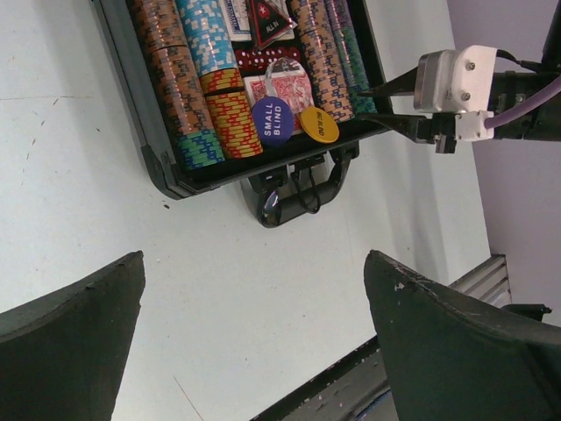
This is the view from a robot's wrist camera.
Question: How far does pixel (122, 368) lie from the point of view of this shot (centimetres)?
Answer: 12.2 cm

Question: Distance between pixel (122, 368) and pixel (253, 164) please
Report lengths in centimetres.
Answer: 23.2 cm

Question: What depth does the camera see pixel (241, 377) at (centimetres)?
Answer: 35.6 cm

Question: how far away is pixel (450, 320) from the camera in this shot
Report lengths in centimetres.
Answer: 8.5 cm

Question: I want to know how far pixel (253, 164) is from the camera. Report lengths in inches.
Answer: 13.1 in

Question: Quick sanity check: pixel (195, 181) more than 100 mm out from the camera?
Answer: Yep

